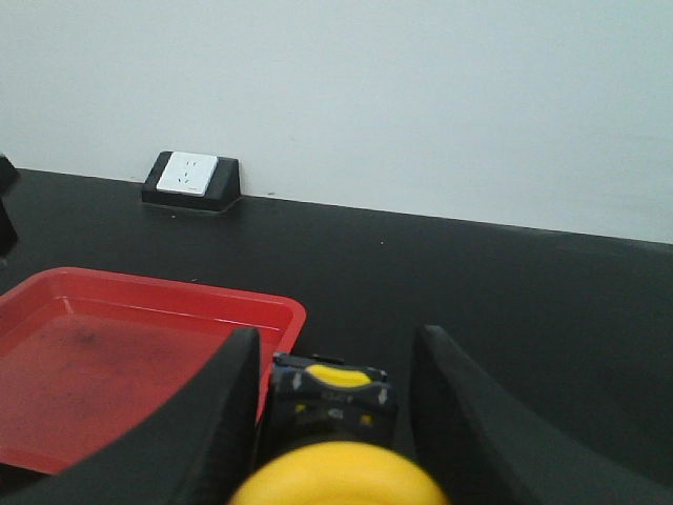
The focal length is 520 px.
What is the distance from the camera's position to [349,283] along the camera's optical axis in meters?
0.69

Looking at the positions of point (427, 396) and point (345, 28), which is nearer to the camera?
point (427, 396)

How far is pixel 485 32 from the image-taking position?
76.2 centimetres

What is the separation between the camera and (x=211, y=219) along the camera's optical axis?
86.1cm

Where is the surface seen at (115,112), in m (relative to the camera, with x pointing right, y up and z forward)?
(-0.402, 0.229, 0.957)

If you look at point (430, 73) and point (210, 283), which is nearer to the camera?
point (210, 283)

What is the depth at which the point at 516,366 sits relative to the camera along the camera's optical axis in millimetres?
549

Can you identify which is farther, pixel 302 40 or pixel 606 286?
pixel 302 40

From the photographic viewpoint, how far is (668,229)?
0.83m

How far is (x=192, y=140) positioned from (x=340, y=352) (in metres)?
0.56

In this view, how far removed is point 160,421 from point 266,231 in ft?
2.47

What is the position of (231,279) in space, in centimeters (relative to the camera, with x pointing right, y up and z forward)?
(-13.7, -5.6, 69.1)

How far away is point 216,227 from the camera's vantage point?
83.3cm

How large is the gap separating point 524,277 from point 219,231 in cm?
45.9

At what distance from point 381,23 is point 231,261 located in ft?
1.38

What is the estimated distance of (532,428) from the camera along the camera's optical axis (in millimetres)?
78

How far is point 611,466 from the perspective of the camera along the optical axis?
0.219 feet
